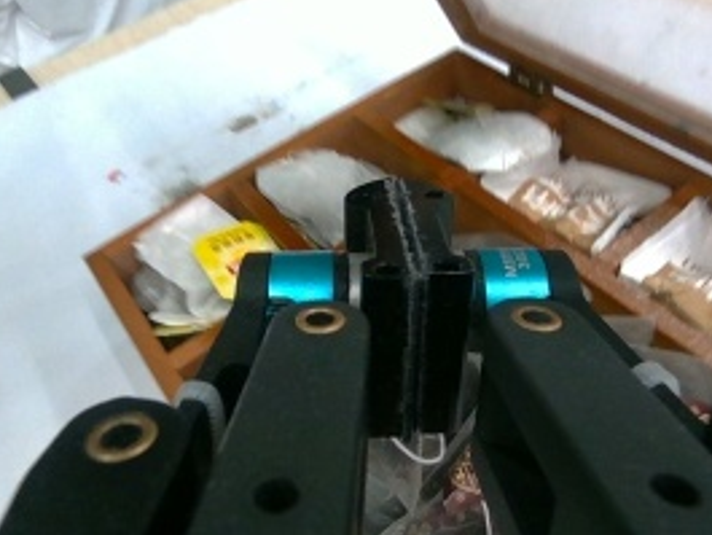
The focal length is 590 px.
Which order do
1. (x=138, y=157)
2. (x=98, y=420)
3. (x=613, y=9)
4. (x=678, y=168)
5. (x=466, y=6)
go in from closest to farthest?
1. (x=98, y=420)
2. (x=613, y=9)
3. (x=678, y=168)
4. (x=466, y=6)
5. (x=138, y=157)

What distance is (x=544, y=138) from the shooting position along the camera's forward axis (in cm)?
22.5

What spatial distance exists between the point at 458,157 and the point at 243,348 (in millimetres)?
165

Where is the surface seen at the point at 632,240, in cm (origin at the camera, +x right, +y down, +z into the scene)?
(9.1, -0.9, 19.3)

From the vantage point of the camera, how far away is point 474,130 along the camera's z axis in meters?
0.237

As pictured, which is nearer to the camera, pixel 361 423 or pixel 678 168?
pixel 361 423

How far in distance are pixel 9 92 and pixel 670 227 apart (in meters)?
0.434

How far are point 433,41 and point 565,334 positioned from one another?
0.343 metres

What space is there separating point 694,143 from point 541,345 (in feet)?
0.562

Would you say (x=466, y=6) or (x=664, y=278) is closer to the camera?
(x=664, y=278)

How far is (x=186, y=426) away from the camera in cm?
6.1

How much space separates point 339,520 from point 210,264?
0.166 m

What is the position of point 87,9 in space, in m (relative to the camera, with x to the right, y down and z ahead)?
(-0.675, -0.648, 1.439)

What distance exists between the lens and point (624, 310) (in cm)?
17.7

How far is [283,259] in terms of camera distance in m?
0.101

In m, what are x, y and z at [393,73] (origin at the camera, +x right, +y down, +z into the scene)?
(0.023, -0.120, 0.360)

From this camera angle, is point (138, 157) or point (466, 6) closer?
point (466, 6)

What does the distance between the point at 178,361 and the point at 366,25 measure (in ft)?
0.985

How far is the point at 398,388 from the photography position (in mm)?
98

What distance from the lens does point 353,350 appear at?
72mm

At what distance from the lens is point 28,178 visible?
333 mm

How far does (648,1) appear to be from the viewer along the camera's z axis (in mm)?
154

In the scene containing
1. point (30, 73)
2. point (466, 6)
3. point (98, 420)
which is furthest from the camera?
point (30, 73)
